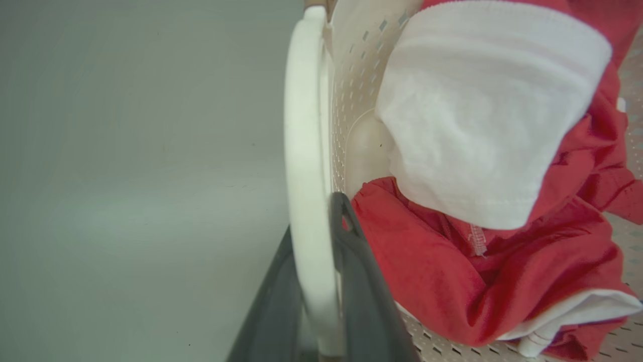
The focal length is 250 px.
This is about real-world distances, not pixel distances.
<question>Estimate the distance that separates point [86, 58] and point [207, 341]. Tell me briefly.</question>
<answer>~18.6 inches</answer>
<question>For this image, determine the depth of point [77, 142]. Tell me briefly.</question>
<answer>It's 13.6 inches away.</answer>
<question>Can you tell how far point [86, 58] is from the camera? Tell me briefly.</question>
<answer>Depth: 14.2 inches.</answer>
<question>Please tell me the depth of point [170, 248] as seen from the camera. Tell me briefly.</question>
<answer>13.4 inches from the camera.</answer>
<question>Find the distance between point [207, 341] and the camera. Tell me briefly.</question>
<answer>13.1 inches or so.</answer>
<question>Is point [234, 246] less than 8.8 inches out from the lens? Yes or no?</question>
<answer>no</answer>
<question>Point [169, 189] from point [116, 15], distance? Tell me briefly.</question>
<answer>Close to 12.0 inches.</answer>
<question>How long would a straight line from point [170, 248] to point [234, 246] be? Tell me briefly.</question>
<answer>They're about 3.5 inches apart.</answer>
